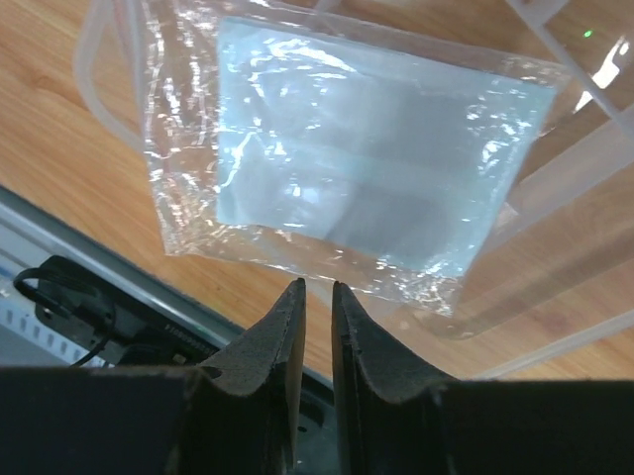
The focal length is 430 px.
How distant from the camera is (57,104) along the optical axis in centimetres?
19.3

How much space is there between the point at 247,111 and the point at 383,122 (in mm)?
40

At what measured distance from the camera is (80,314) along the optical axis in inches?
10.84

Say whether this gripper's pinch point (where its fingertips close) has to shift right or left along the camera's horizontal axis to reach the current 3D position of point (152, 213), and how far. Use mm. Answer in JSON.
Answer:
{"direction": "left", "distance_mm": 83}

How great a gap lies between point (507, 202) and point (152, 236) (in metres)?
0.172

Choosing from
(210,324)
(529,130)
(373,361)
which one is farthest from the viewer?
(210,324)

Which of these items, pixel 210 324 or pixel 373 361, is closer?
pixel 373 361

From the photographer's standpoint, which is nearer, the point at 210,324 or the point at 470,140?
the point at 470,140

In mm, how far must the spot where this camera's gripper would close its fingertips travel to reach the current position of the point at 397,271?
31

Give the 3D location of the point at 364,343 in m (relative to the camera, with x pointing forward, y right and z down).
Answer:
(0.091, 0.010, 0.023)

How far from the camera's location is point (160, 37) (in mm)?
145

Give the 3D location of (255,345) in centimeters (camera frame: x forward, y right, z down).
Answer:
(8.9, -1.3, 2.3)

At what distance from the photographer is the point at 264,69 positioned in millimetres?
118

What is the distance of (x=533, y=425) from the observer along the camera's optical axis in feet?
0.103

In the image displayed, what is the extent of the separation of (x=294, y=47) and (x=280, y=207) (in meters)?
0.049

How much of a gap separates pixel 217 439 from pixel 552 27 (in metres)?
0.143

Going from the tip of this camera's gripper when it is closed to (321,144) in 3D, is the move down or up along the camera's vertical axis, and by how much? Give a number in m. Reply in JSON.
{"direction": "up", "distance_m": 0.046}

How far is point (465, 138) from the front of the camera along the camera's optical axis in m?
0.116

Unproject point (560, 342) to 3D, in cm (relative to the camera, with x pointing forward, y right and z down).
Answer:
(19.0, 11.0, 4.8)

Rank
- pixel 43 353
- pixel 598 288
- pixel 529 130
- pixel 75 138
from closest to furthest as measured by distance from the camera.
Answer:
pixel 529 130, pixel 598 288, pixel 75 138, pixel 43 353

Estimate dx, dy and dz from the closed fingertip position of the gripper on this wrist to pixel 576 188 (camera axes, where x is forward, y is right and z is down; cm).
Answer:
(0.0, 9.2, -3.6)

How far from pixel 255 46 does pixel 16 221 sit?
0.706 ft

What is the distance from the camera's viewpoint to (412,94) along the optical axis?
4.45 inches

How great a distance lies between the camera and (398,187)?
0.128 metres

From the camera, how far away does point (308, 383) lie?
0.852 ft

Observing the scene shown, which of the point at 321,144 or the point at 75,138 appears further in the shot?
the point at 75,138

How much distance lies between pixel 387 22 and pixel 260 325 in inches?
4.05
